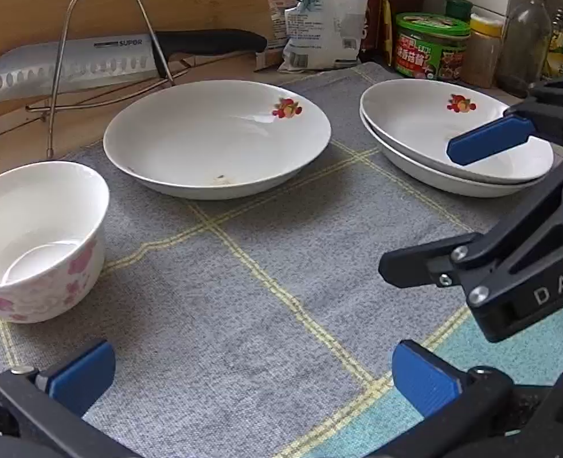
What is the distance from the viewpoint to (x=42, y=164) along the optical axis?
0.24 m

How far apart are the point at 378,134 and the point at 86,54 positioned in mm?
263

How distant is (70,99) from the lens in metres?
0.38

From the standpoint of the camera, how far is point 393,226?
0.29 metres

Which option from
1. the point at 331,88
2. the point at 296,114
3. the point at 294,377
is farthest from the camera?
the point at 331,88

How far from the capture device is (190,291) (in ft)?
0.79

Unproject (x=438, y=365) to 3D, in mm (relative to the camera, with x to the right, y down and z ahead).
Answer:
(46, 39, 113)

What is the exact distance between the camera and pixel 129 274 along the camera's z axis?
0.25 m

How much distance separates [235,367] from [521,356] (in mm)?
164

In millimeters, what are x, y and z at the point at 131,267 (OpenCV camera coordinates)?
(-94, 24, 255)

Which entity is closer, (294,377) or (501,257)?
(501,257)

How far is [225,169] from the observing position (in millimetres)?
330

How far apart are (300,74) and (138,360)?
16.31 inches

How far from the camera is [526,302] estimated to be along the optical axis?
114mm

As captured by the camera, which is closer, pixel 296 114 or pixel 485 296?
pixel 485 296

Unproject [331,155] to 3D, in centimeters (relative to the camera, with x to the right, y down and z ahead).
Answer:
(4.3, -6.2, 36.1)

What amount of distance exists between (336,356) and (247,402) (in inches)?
2.07

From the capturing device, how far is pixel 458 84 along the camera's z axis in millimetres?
532

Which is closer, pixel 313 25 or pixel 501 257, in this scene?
pixel 501 257

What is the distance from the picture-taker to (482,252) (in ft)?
0.45

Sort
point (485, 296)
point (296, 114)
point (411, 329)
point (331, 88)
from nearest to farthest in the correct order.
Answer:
point (485, 296)
point (411, 329)
point (296, 114)
point (331, 88)

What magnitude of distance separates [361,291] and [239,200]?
0.377ft

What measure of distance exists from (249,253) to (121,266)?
8.2 cm
